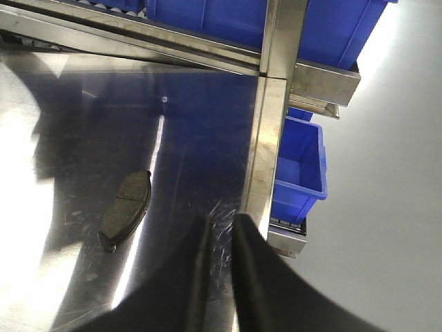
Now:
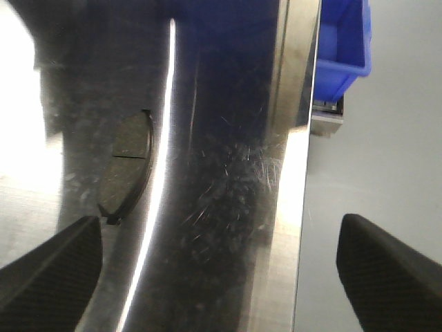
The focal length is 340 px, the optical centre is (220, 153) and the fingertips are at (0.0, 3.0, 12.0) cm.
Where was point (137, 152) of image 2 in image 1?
[137, 196]
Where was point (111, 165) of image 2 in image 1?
[114, 204]
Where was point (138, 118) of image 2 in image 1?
[141, 174]
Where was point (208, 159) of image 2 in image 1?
[192, 208]
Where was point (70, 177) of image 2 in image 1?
[77, 213]
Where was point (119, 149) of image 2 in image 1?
[122, 193]
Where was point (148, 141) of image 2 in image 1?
[146, 190]
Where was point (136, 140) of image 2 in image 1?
[137, 188]
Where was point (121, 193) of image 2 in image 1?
[120, 223]
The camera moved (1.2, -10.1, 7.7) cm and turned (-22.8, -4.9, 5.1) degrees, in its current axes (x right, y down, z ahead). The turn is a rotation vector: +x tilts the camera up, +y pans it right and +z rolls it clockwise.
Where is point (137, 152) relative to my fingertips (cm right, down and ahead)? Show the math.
Same point in image 1: (137, 196)
Lens distortion: small
With the camera's turn undone = (137, 196) rotated by (22.8, 4.9, -5.1) degrees = (164, 65)
Disparity in y = 65 − 152 = -87 px
Pixels from centre = 65 − 153 = -88 px
Depth = (focal length × move down − pixels from centre × move ahead) ÷ disparity = (340 × (-10.1) − (-88) × 7.7) ÷ (-87) = (-3434 − (-677.6)) ÷ (-87) = -2756.4 ÷ (-87) = 31.7 cm
Right of the camera = (x − centre x) × depth ÷ focal length = (137 − 220) × 31.7 ÷ 340 = -7.7 cm
Down from the camera = (y − centre y) × depth ÷ focal length = (152 − 153) × 31.7 ÷ 340 = -0.1 cm
Offset = (right, down, depth) − fingertips = (-7.7, -0.1, 31.7) − (0.0, 3.0, 12.0) = (-7.7, -3.1, 19.7) cm
Is that point where the fingertips would close? no
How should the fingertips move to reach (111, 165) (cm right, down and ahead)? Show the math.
Same point in image 1: (114, 204)
Lens distortion: small
With the camera's turn undone = (114, 204) rotated by (22.8, 4.9, -5.1) degrees = (143, 75)
Disparity in y = 75 − 165 = -90 px
Pixels from centre = 75 − 153 = -78 px
Depth = (focal length × move down − pixels from centre × move ahead) ÷ disparity = (340 × (-10.1) − (-78) × 7.7) ÷ (-90) = (-3434 − (-600.6)) ÷ (-90) = -2833.4 ÷ (-90) = 31.5 cm
Right of the camera = (x − centre x) × depth ÷ focal length = (111 − 220) × 31.5 ÷ 340 = -10.1 cm
Down from the camera = (y − centre y) × depth ÷ focal length = (165 − 153) × 31.5 ÷ 340 = 1.1 cm
Offset = (right, down, depth) − fingertips = (-10.1, 1.1, 31.5) − (0.0, 3.0, 12.0) = (-10.1, -1.9, 19.5) cm
Is that point where the fingertips would close? no
